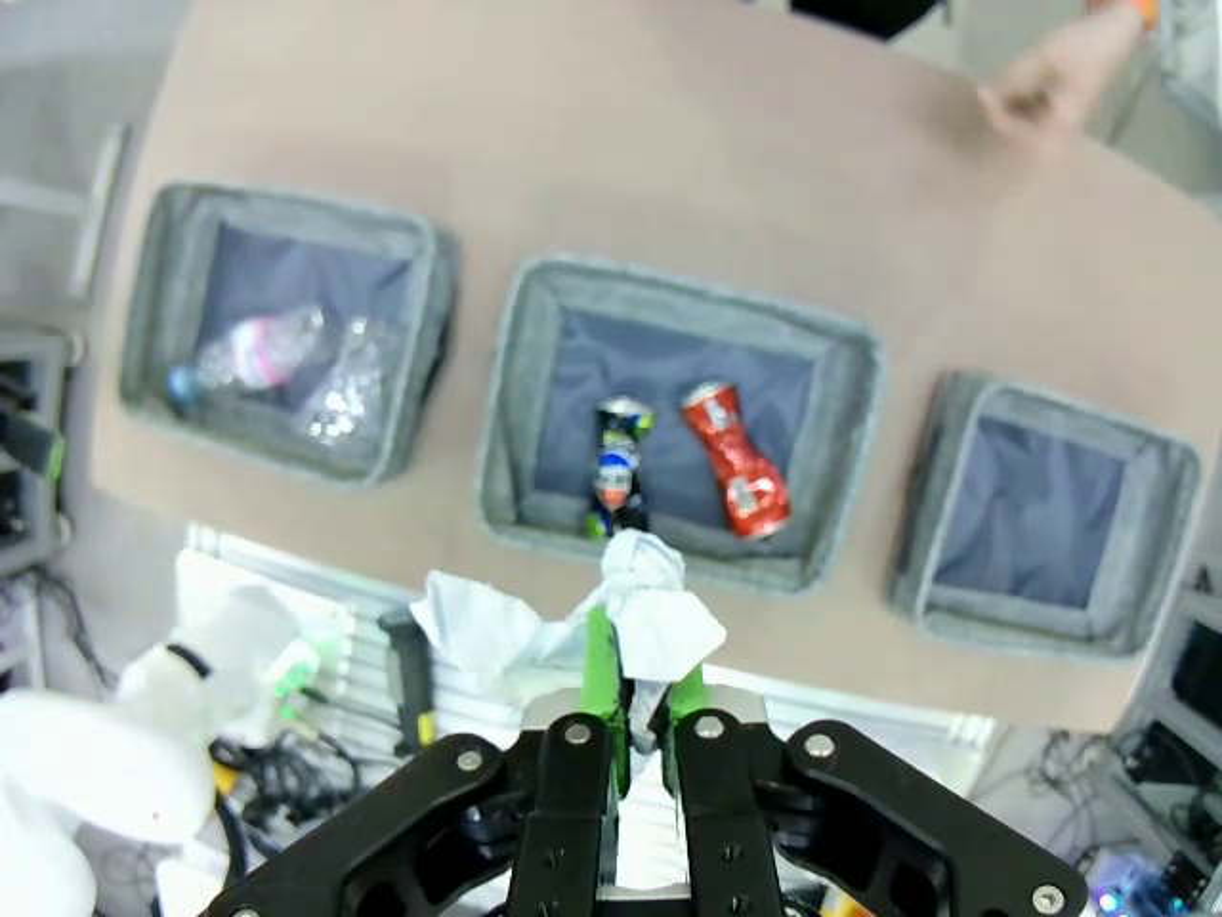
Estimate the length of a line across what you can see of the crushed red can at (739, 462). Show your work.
True span: about 13.1 cm
Edges: (706, 382), (770, 534)
Apparent span = sqrt((770 - 706)^2 + (534 - 382)^2) = 165 px
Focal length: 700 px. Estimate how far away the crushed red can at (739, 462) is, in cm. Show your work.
Distance from the camera = focal length * true span / apparent span = 700 * 13.1 / 165 = 55.6 cm
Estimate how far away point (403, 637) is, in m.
0.751
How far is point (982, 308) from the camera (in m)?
0.557
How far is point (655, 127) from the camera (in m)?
0.545
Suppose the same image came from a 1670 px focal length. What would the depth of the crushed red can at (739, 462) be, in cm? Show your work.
Distance from the camera = focal length * true span / apparent span = 1670 * 13.1 / 165 = 132.6 cm
